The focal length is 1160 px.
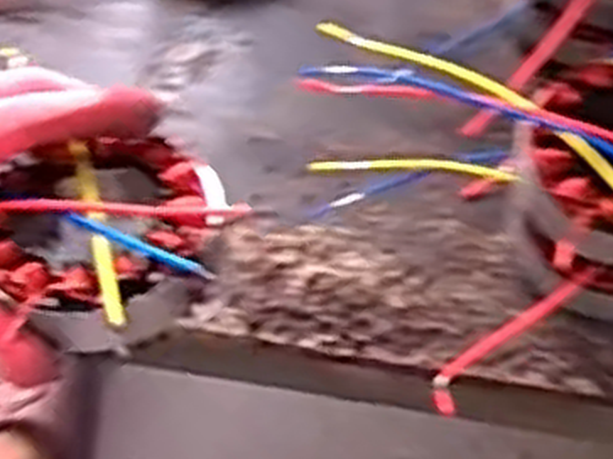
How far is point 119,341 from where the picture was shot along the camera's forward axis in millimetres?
403

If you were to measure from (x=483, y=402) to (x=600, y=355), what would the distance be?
0.056 metres

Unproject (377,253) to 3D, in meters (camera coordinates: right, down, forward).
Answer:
(0.033, 0.011, 0.532)

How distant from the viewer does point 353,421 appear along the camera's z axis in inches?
42.33

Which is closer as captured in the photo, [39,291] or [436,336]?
[39,291]

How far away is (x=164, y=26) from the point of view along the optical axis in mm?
599

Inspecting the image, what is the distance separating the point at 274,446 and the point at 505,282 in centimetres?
59.3

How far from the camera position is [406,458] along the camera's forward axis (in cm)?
107.6

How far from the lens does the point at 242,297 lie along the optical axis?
525 mm

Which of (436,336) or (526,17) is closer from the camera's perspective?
(436,336)

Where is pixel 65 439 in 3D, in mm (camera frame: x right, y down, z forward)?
(-183, 159, 878)

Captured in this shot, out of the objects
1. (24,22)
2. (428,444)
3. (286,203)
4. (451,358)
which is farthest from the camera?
(428,444)

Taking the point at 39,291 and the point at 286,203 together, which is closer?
the point at 39,291

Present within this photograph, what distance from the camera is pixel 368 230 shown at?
1.769ft

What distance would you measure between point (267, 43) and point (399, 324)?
17.9 cm

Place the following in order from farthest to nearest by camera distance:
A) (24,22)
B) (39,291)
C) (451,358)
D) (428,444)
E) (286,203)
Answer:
(428,444), (24,22), (286,203), (451,358), (39,291)

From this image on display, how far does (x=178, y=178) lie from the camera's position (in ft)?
1.385

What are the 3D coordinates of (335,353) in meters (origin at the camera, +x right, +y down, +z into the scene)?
(0.013, 0.055, 0.513)

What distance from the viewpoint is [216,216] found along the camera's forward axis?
40.3cm

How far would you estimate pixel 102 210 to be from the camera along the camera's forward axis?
400mm

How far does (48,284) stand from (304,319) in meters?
0.155

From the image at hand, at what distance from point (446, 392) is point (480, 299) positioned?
55 mm

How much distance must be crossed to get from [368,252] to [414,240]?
0.022 m
